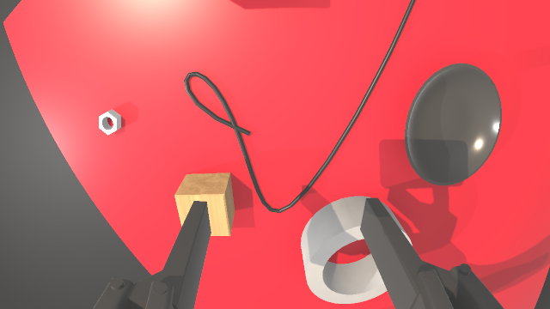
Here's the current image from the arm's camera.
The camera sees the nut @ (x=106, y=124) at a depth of 232 mm.
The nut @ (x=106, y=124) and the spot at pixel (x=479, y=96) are 358 mm apart.
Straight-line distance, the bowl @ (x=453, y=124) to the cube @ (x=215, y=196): 232 mm.
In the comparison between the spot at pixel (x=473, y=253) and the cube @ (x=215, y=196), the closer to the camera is the cube @ (x=215, y=196).
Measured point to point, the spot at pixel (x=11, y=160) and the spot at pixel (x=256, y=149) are 1578 mm apart.
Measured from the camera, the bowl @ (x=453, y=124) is 241 mm away.
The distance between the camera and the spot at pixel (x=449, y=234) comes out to 298 mm.
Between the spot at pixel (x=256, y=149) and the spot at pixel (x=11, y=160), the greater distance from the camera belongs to the spot at pixel (x=11, y=160).
